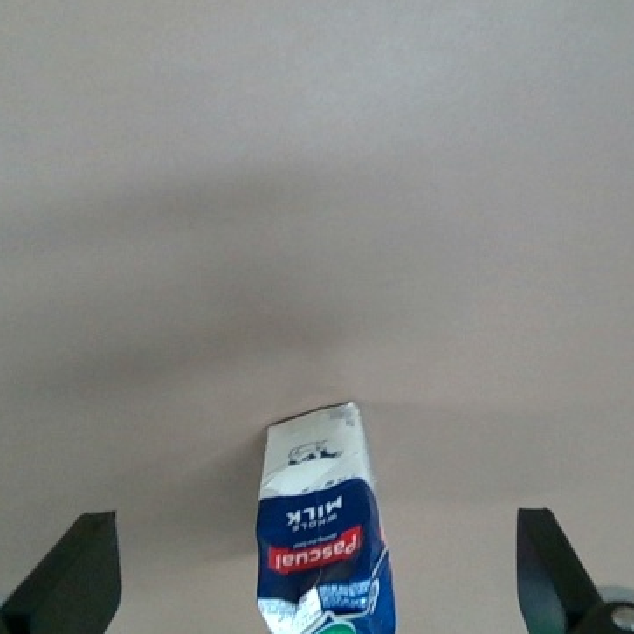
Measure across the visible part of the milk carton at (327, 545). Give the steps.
Actual span ~ 7.0 cm
Edge pixels: (260, 559), (381, 535)
Span in pixels = sqrt((381 - 260)**2 + (559 - 535)**2) = 123 px
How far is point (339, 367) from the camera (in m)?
0.524
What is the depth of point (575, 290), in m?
0.522
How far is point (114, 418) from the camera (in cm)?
52.1
